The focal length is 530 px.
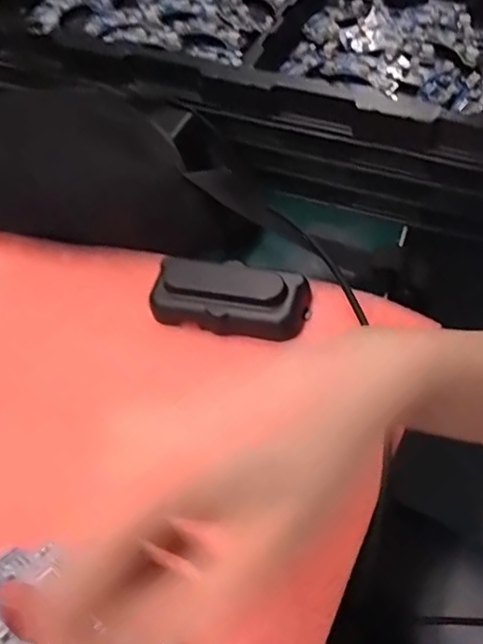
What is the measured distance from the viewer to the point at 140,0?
0.543 metres

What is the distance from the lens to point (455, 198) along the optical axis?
1.309 feet

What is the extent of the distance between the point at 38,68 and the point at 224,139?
0.536 feet

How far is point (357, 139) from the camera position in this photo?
40.6 cm

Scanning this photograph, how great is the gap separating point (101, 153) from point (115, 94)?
4.3 cm

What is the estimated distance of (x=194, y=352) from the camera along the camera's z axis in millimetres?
385

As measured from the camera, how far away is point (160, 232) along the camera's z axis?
43.8 cm

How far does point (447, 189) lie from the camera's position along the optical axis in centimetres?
39.6

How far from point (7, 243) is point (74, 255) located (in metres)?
0.052

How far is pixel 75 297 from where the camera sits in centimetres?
43.5

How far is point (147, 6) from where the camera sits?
535mm

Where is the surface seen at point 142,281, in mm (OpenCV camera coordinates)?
(-68, -25, 432)

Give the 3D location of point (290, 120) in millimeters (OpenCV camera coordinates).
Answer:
(42, -146, 426)

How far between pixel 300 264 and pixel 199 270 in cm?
8.8

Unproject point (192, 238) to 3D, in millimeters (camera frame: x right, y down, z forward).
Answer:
(-31, -58, 434)

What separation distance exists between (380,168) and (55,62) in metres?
0.267

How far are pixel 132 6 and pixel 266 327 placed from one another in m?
0.336

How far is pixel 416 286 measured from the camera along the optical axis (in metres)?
0.380
